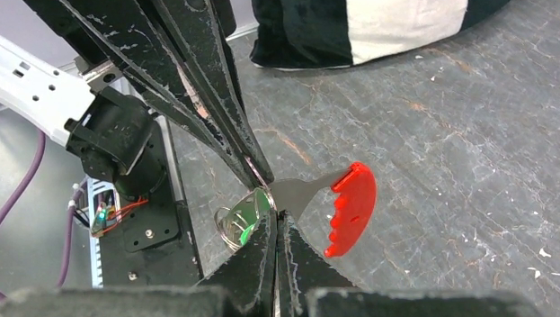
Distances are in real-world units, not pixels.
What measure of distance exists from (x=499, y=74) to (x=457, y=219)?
234 millimetres

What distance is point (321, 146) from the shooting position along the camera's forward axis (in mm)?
515

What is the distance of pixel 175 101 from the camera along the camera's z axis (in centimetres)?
14.8

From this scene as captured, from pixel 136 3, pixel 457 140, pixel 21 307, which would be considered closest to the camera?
pixel 21 307

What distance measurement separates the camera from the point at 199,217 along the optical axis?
48.6 cm

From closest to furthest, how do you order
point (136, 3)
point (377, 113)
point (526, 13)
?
point (136, 3)
point (377, 113)
point (526, 13)

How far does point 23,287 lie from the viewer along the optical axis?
0.466 m

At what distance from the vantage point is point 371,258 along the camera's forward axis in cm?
42.1

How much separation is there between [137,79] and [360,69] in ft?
1.487

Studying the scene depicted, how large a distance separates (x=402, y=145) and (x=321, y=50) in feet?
0.597

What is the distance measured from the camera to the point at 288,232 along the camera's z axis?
117mm

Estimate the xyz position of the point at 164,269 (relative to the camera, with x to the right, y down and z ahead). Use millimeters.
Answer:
(-136, 130, 450)

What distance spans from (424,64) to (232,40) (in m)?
0.312

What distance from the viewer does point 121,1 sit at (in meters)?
0.127

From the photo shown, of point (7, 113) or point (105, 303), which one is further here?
point (7, 113)

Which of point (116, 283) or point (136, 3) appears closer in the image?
point (136, 3)

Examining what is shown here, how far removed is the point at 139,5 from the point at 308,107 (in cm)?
43.4

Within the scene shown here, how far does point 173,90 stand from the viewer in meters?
0.146

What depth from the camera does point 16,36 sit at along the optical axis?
63.9 cm

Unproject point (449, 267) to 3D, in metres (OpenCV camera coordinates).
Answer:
(0.179, 0.115, 0.402)

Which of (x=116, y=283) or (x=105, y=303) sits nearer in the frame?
(x=105, y=303)

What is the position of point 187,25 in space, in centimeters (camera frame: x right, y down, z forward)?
(-3.3, -4.7, 13.9)
